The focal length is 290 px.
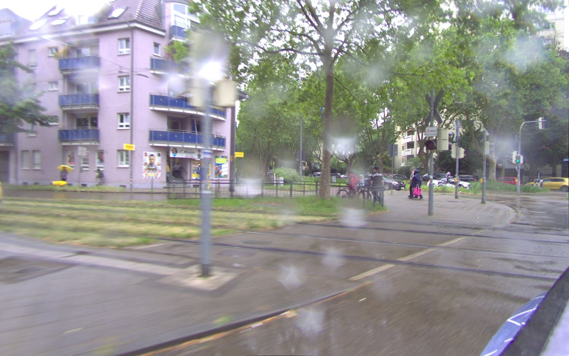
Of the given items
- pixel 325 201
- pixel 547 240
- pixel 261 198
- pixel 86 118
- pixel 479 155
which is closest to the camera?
pixel 547 240

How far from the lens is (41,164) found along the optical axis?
2485 centimetres

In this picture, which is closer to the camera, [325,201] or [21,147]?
[325,201]

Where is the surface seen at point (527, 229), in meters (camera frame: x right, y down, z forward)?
(6.86, 1.46, 8.19)

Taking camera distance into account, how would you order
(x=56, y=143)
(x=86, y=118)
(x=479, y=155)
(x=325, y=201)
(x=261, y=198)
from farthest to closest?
(x=479, y=155) > (x=86, y=118) > (x=56, y=143) > (x=261, y=198) > (x=325, y=201)

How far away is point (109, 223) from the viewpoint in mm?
8189

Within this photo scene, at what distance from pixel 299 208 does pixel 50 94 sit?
82.5 feet

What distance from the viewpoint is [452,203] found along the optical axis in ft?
47.6

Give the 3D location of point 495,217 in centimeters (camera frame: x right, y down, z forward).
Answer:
(724, 139, 994)

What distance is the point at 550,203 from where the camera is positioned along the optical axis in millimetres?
14462

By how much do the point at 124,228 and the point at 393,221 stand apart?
770cm

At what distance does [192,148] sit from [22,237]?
19087 mm

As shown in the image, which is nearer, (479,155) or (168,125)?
(168,125)

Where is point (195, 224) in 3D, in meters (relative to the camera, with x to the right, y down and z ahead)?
(-2.43, 1.37, 8.39)

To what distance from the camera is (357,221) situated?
920 centimetres

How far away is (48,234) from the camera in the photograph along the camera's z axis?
21.6 feet

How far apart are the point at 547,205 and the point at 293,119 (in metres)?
22.5

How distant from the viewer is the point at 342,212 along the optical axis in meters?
10.5

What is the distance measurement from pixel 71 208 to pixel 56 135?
17.3 meters

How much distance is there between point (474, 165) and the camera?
4408cm

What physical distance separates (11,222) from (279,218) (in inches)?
295

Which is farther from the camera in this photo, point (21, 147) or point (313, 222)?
point (21, 147)

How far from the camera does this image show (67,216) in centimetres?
932
